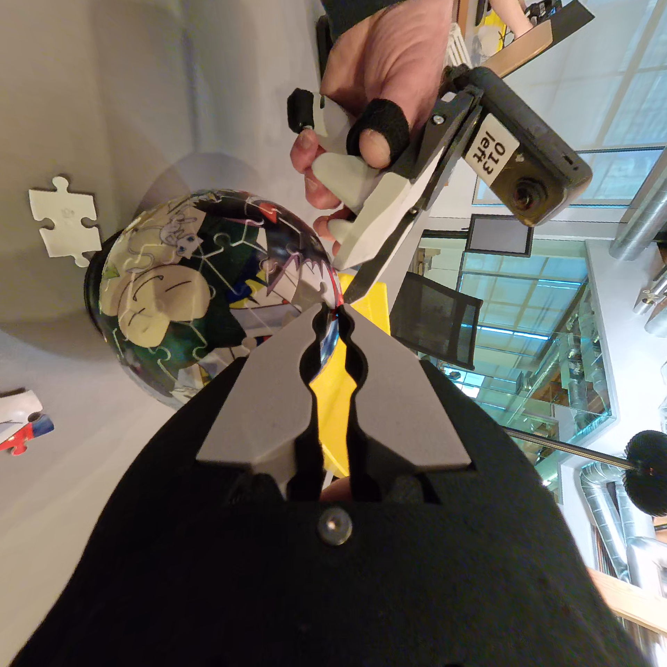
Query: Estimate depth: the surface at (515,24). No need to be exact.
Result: The depth of the surface at (515,24) is 45 in.
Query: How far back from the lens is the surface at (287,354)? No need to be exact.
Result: From where the picture was taken, the surface at (287,354) is about 4 in away.
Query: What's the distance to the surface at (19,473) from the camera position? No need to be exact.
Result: The surface at (19,473) has a depth from the camera of 6 in.
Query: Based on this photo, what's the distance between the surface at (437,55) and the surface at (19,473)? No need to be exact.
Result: Between the surface at (437,55) and the surface at (19,473), the distance is 13 in.
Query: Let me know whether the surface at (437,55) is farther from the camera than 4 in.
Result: yes
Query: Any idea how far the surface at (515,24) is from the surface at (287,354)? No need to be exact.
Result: The vector from the surface at (515,24) to the surface at (287,354) has a length of 71 in.
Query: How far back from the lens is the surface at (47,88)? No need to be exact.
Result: Seen from the camera, the surface at (47,88) lies at a depth of 5 in.
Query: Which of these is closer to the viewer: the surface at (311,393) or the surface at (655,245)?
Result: For the surface at (311,393) versus the surface at (655,245), closer to the camera is the surface at (311,393).
